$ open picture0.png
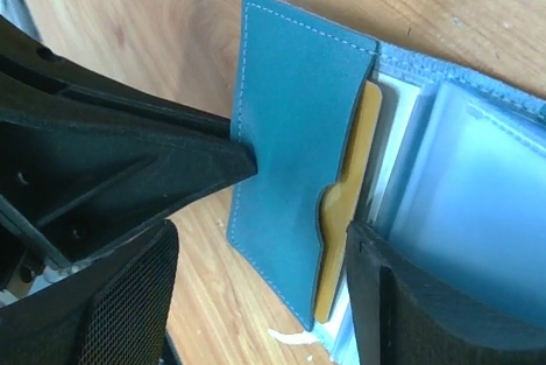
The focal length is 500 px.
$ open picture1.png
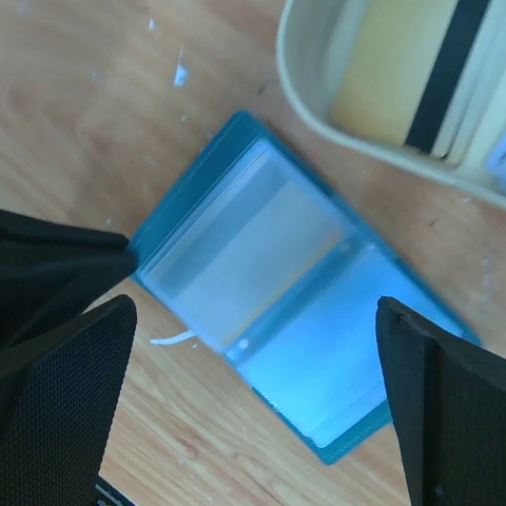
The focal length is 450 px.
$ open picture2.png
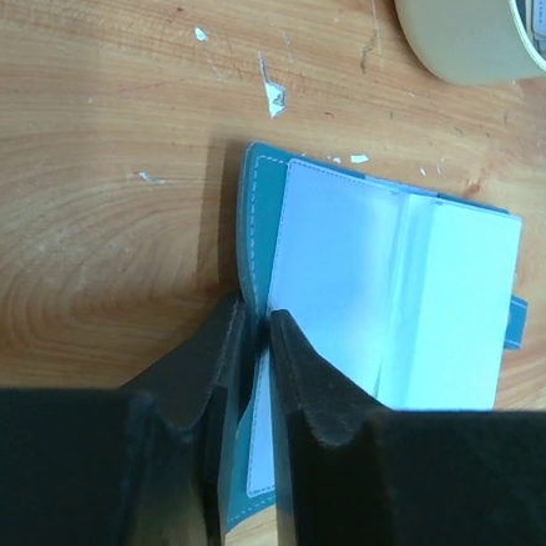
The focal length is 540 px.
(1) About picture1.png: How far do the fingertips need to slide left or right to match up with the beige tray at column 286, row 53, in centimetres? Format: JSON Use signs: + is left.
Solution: {"left_cm": -1.1}
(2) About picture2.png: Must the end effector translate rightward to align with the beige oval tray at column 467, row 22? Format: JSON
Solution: {"answer": true}
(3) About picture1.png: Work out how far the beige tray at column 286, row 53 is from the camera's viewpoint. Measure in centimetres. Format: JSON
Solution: {"answer_cm": 17.3}
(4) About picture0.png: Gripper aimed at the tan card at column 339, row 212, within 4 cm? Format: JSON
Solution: {"answer": true}
